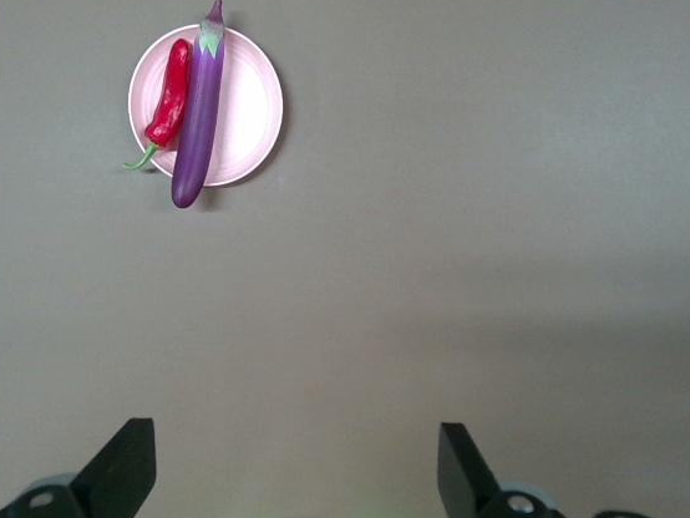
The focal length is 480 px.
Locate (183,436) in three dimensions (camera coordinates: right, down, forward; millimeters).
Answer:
(-236, 260, 691)

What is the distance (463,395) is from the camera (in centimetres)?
67.9

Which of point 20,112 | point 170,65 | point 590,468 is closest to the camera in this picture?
point 170,65

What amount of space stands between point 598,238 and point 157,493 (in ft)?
2.383

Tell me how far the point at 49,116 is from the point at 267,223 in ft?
1.070

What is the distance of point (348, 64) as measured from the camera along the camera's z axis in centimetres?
62.3

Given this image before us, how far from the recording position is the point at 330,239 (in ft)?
2.140

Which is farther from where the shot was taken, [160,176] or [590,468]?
[590,468]

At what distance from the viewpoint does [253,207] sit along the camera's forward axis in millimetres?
648

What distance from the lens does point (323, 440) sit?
69.0cm

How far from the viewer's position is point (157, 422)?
2.259 ft

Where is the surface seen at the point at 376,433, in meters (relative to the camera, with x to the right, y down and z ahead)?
(0.045, 0.251, 0.687)

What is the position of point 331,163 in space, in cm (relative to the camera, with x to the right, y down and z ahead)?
(-1.8, -12.5, 64.0)

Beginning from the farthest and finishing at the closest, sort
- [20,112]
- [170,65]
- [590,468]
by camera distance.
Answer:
1. [590,468]
2. [20,112]
3. [170,65]

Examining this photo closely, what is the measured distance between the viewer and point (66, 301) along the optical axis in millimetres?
666

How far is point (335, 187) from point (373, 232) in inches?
3.06

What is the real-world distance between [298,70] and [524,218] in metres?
0.354

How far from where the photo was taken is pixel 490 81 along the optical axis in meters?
0.625

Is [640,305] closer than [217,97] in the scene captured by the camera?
No

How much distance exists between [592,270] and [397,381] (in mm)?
301

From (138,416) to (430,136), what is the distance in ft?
1.868

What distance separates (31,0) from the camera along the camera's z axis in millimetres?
615

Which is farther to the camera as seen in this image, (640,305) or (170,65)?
(640,305)
